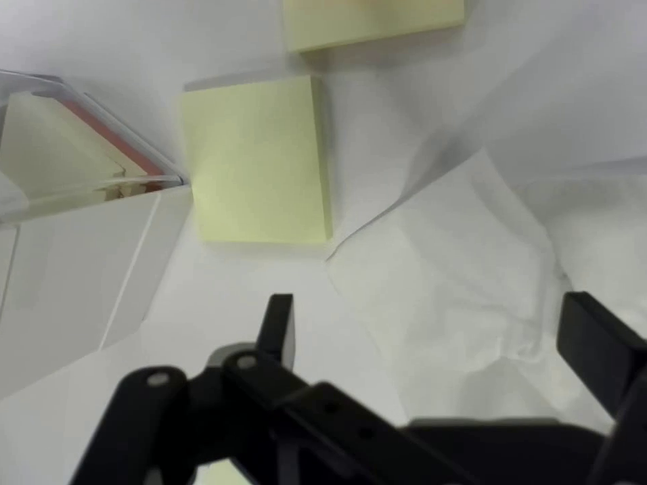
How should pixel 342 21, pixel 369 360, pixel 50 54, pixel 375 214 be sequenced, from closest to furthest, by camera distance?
pixel 342 21 → pixel 375 214 → pixel 369 360 → pixel 50 54

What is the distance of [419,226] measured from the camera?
0.23 metres

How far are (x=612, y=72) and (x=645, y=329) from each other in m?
0.10

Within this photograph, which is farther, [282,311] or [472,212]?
[472,212]

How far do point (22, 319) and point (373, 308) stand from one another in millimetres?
159

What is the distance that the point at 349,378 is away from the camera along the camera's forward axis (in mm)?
268

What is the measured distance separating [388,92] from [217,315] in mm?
164

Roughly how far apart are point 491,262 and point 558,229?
0.03 m

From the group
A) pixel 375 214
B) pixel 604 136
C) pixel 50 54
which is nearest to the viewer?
pixel 604 136

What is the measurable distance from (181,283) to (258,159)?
0.342ft

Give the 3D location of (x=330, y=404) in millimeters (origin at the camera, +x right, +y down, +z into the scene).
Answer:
(1, 30, 92)

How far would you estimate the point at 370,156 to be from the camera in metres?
0.23

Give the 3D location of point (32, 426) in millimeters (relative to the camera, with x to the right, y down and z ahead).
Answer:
(-249, 158, 431)

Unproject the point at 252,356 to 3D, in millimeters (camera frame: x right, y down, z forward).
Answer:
(-17, 27, 117)

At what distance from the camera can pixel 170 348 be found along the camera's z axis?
324 mm

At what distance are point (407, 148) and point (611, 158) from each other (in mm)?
80

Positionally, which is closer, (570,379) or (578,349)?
(578,349)

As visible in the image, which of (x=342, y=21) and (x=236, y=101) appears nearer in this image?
(x=342, y=21)

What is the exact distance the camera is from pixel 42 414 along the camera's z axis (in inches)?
16.44

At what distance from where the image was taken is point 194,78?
0.26 metres

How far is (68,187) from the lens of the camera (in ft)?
0.69

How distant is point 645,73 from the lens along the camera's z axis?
6.81 inches

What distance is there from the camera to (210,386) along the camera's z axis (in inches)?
4.52
